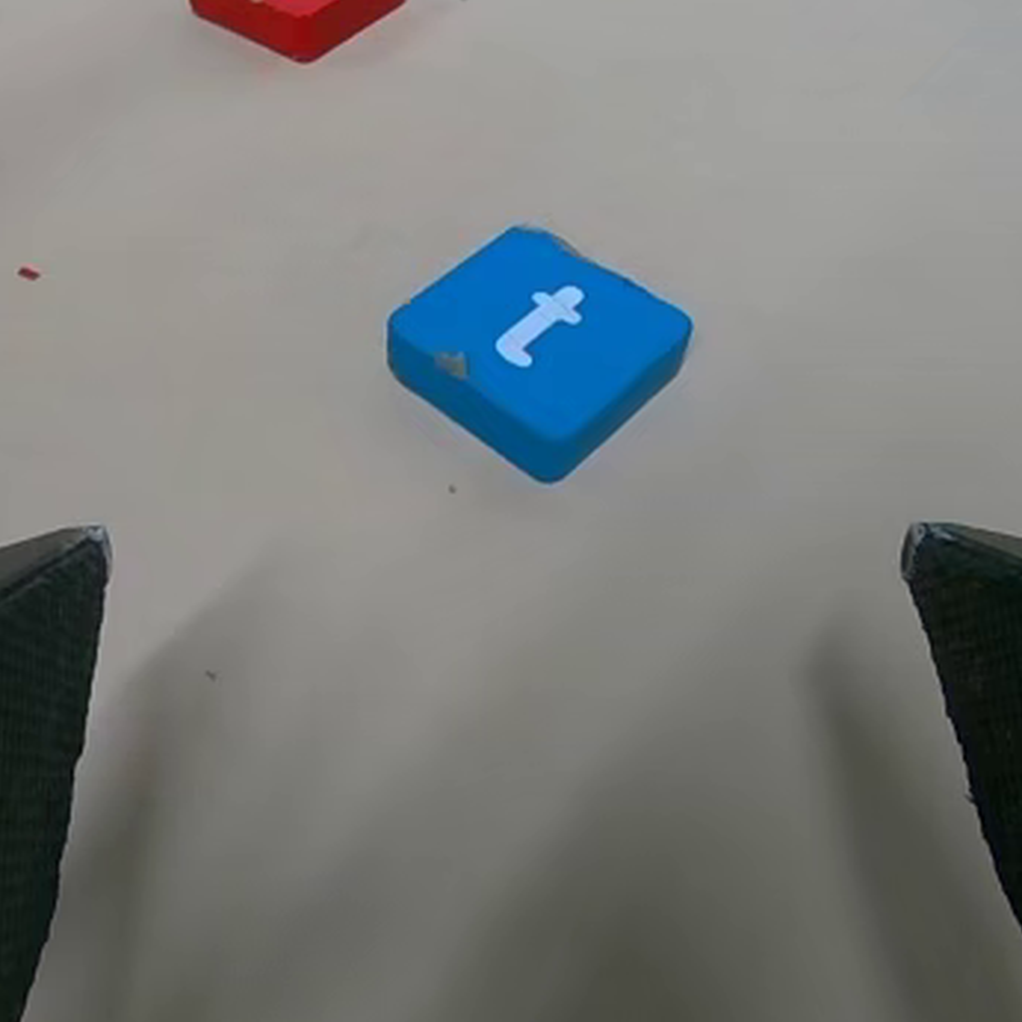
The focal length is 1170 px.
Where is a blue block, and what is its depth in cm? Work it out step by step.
Location: (533, 344)
Edge pixels: (444, 278), (632, 412)
Size in pixels = √((632 - 444)² + (412 - 278)²) = 231 px
True size ≈ 3.0 cm
Depth = focal length × true size / size in pixels = 1170 × 3.0 / 231 = 15.2 cm
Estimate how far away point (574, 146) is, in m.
0.184
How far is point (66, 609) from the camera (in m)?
0.090
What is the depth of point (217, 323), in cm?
15.6
